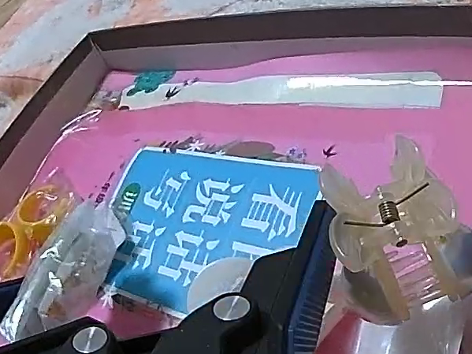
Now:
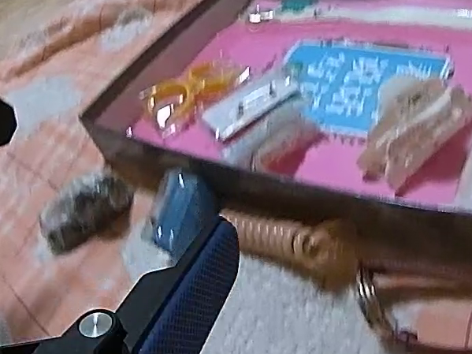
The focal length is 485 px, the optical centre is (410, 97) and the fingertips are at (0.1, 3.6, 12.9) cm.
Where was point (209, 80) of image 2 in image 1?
[38, 219]
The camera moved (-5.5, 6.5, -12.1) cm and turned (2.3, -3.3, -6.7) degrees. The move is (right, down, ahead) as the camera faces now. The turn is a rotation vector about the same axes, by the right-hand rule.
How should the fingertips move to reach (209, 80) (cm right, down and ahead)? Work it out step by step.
Match in image 1: (38, 219)
Lens distortion: too large to triangulate
Depth by eye ≈ 33.8 cm
Right of the camera ≈ -14.9 cm
Down from the camera ≈ -1.3 cm
From the fingertips = (right, down, depth) - fingertips = (-14.9, -1.3, 33.8) - (0.1, 3.6, 12.9) = (-15.0, -4.9, 20.9) cm
Between the fingers? no
